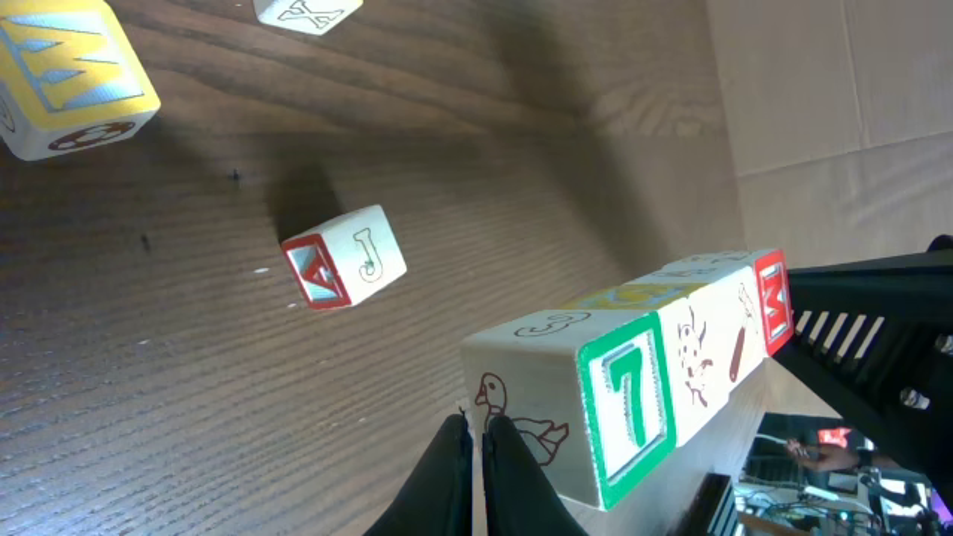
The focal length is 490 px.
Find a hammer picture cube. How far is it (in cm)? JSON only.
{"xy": [346, 259], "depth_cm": 17.5}
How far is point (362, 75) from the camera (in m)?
0.227
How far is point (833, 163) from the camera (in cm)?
74.0
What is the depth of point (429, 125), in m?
0.259
